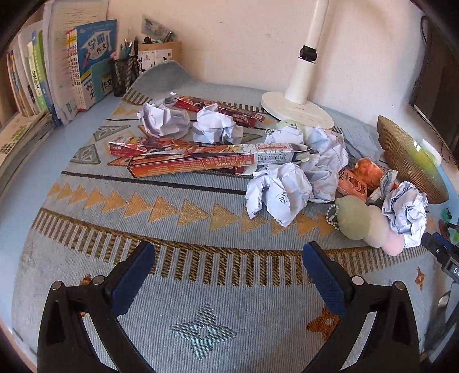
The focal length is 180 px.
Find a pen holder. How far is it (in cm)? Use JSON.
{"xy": [125, 70], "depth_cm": 27.8}
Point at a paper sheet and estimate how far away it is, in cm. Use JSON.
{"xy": [283, 187], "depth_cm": 12.0}
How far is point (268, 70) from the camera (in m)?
0.34
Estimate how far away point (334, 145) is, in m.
0.17
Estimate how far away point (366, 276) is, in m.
0.12
